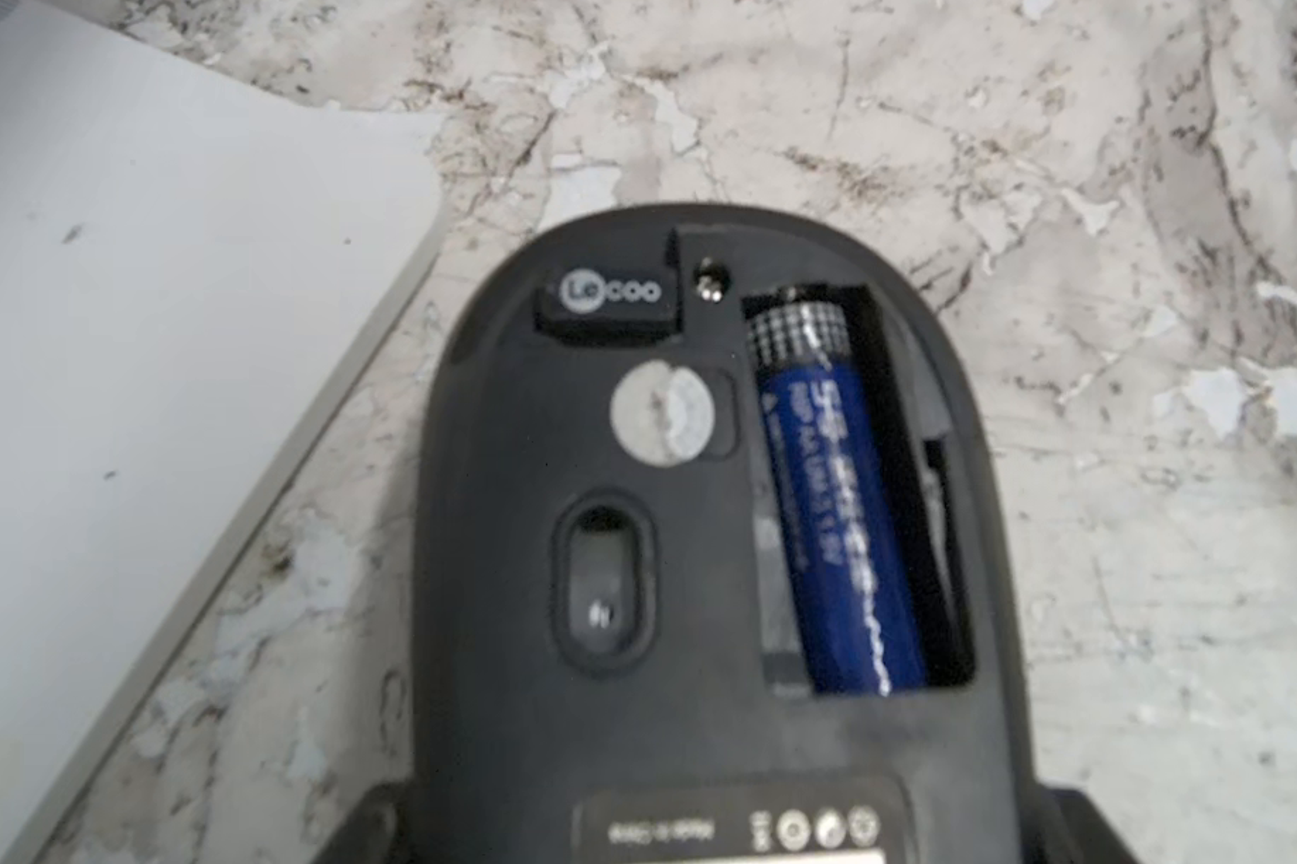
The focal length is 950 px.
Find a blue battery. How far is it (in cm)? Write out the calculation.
Location: (836, 516)
Opposite edges: (787, 294), (873, 693)
Size in the image = √((873 − 787)² + (693 − 294)²) = 408 px
Actual size ≈ 3.6 cm
Distance from the camera = focal length × actual size / size in the image = 950 × 3.6 / 408 = 8.4 cm
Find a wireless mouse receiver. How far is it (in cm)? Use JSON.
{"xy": [613, 299], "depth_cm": 9.6}
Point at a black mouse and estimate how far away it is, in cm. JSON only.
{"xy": [710, 545], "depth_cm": 8.6}
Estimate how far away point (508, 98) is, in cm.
16.1
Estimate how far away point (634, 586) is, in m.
0.08
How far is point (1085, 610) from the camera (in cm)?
11.7
